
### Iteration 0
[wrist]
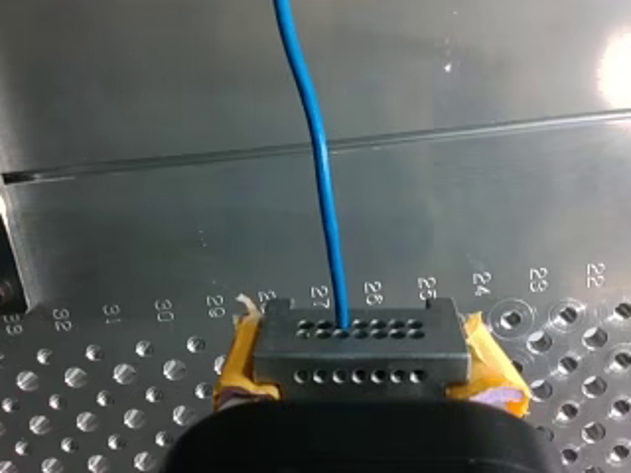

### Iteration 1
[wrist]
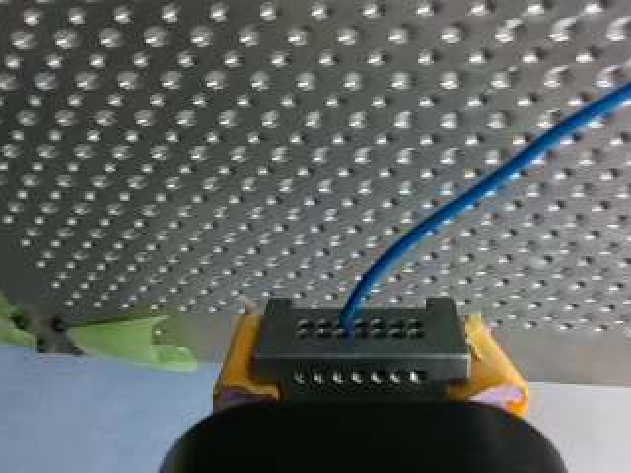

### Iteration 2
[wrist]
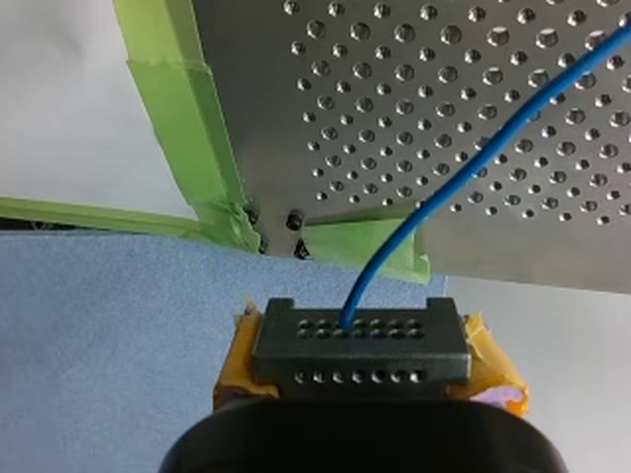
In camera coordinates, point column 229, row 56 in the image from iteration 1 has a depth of two hundred fifty-eight millimetres.
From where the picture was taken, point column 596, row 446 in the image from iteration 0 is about two hundred twenty-seven millimetres away.
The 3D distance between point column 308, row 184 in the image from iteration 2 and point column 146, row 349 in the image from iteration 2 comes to two hundred seventy-seven millimetres.
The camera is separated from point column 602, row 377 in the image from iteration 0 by two hundred twenty millimetres.
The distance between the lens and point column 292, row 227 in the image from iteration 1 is three hundred thirty-one millimetres.
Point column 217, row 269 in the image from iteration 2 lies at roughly four hundred eighty-five millimetres from the camera.
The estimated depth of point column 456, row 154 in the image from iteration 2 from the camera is three hundred twenty-five millimetres.
